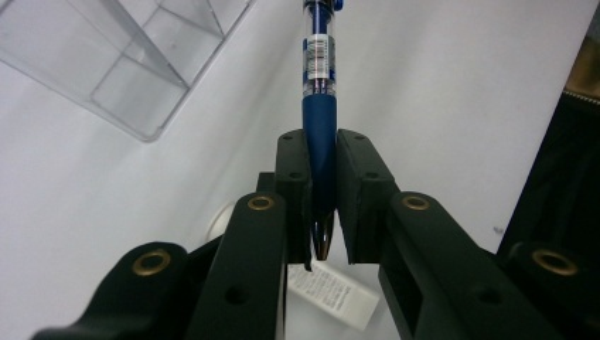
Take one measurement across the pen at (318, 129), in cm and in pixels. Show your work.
Physical span ≈ 1.0 cm
Edge pixels: (303, 129), (335, 130)
Span in the image = √((335 - 303)² + (130 - 129)²) = 32 px
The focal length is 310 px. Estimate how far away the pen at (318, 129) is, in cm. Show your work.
Depth = focal length · physical span / span in the image = 310 · 1.0 / 32 = 9.7 cm
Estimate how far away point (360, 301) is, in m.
0.144
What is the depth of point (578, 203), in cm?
17.8
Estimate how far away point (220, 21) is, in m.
0.207
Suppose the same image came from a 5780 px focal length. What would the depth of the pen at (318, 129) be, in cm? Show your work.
Depth = focal length · physical span / span in the image = 5780 · 1.0 / 32 = 180.6 cm
